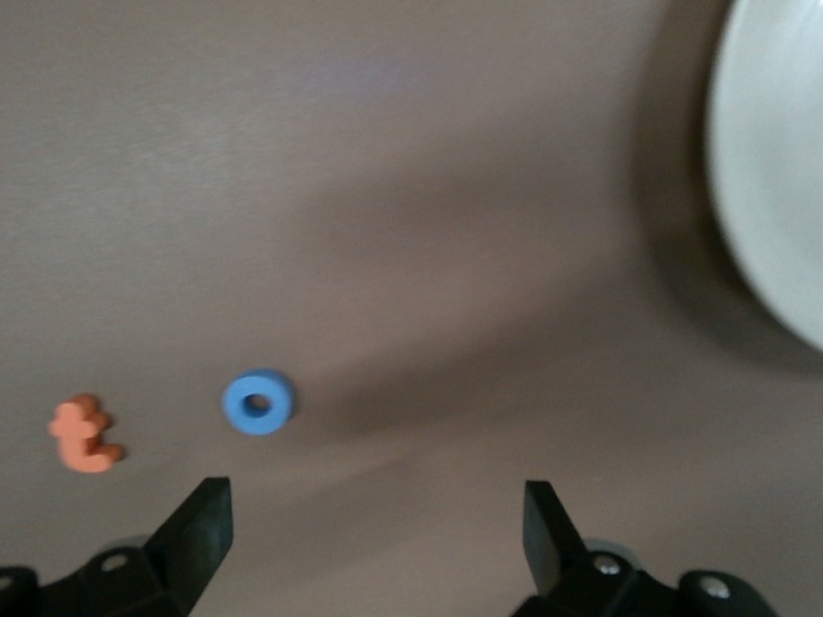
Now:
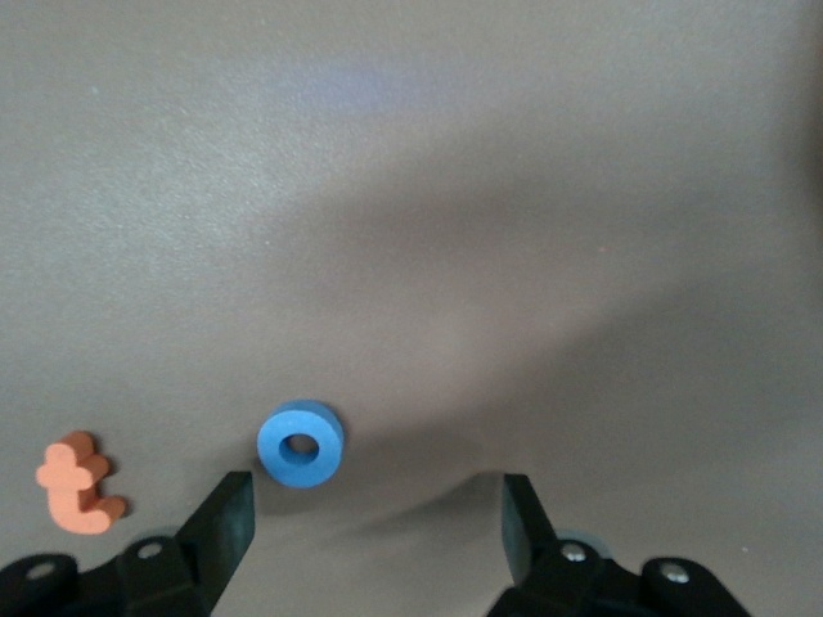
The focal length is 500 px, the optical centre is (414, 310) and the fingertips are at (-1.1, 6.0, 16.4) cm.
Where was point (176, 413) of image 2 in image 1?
[161, 379]
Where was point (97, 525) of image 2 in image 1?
[98, 465]
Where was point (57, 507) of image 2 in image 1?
[65, 452]
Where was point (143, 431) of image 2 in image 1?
[135, 393]
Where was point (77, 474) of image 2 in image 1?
[82, 427]
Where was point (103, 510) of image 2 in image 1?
[103, 455]
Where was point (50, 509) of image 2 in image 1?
[60, 454]
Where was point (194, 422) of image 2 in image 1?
[175, 386]
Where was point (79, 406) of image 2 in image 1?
[83, 375]
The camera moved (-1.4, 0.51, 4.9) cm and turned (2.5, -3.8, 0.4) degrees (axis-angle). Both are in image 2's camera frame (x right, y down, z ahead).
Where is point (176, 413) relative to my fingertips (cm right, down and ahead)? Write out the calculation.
Match in image 1: (161, 379)
Lens distortion: small
With the camera's turn undone = (161, 379) rotated by (-2.5, 3.8, -0.4) degrees = (200, 401)
Parallax in x = 200 - 176 = 24 px
Pixels from centre = 200 - 414 = -214 px
Depth = (focal length × move right - pixels from centre × move ahead) / parallax = (500 × (-1.4) - (-214) × 4.9) / 24 = (-700 - (-1048.6)) / 24 = 348.6 / 24 = 14.5 cm
Right of the camera = (x - centre x) × depth / focal length = (176 - 414) × 14.5 / 500 = -6.9 cm
Down from the camera = (y - centre y) × depth / focal length = (413 - 310) × 14.5 / 500 = 3.0 cm
From the fingertips = (right, down, depth) - fingertips = (-6.9, 3.0, 14.5) - (-1.1, 6.0, 16.4) = (-5.8, -3.0, -1.9) cm
Between the fingers? no
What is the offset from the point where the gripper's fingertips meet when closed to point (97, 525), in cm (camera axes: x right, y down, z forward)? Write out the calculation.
Match in image 1: (98, 465)
Lens distortion: small
With the camera's turn undone = (98, 465) rotated by (-2.5, 3.8, -0.4) degrees = (140, 485)
Parallax in x = 140 - 97 = 43 px
Pixels from centre = 140 - 414 = -274 px
Depth = (focal length × move right - pixels from centre × move ahead) / parallax = (500 × (-1.4) - (-274) × 4.9) / 43 = (-700 - (-1342.6)) / 43 = 642.6 / 43 = 14.9 cm
Right of the camera ≈ -9.6 cm
Down from the camera ≈ 6.5 cm
From the fingertips = (right, down, depth) - fingertips = (-9.6, 6.5, 14.9) - (-1.1, 6.0, 16.4) = (-8.5, 0.5, -1.5) cm
Between the fingers? no
